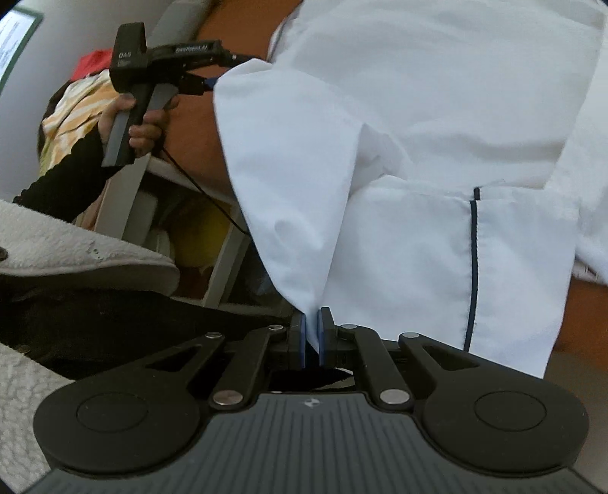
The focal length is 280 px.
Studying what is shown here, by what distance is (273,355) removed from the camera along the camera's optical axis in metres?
0.090

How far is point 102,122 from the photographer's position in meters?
0.258

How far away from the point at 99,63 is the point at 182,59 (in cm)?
65.0

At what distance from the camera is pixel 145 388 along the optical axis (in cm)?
5.6

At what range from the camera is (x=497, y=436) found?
0.039 metres

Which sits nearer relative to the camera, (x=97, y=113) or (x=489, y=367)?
(x=489, y=367)

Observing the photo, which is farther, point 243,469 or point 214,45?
point 214,45

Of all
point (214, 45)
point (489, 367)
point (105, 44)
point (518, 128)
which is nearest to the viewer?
point (489, 367)

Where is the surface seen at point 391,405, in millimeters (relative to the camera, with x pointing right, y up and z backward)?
(19, -35, -55)

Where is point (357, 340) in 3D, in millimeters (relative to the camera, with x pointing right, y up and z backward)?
(16, -31, -91)

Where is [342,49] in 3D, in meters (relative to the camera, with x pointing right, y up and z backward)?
(0.033, 0.194, -0.227)

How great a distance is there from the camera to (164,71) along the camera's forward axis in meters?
0.244

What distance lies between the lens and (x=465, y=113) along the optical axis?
0.157 m

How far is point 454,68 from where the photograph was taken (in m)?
0.162

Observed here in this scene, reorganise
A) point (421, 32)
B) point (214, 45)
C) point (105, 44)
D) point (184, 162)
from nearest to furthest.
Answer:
point (421, 32), point (214, 45), point (184, 162), point (105, 44)

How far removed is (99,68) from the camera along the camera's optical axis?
20.45 inches

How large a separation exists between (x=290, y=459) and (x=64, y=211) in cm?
41.8

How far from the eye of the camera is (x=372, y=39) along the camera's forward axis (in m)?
0.207

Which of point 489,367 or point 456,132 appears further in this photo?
point 456,132

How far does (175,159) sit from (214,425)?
1.634ft

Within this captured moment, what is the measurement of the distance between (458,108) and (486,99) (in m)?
0.023

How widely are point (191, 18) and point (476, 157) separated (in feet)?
3.273
